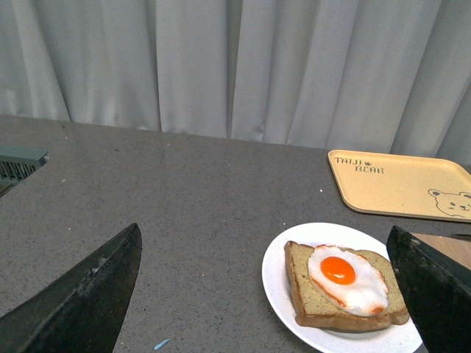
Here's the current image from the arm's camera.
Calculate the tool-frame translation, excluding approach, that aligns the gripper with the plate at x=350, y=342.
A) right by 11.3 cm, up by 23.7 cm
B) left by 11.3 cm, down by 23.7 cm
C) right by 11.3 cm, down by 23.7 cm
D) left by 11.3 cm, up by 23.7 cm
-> C
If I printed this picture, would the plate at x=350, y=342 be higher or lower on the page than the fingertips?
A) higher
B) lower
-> B
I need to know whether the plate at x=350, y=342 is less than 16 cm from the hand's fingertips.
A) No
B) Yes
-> A
